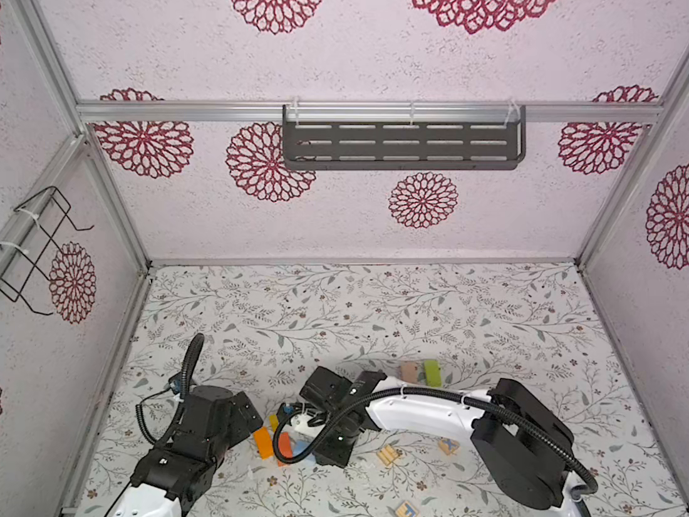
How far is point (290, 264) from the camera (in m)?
1.237
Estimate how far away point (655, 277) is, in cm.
101.3
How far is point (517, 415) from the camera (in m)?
0.576
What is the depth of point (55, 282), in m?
0.912
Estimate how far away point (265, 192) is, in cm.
112.4
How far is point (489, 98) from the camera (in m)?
0.949
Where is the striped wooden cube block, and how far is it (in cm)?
(386, 455), 89.3 cm
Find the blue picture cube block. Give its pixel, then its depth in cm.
(406, 512), 82.5 cm
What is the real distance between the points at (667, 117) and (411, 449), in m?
0.842
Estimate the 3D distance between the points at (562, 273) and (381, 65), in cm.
70.7
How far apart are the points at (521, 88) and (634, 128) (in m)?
0.284
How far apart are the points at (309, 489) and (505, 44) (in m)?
0.906
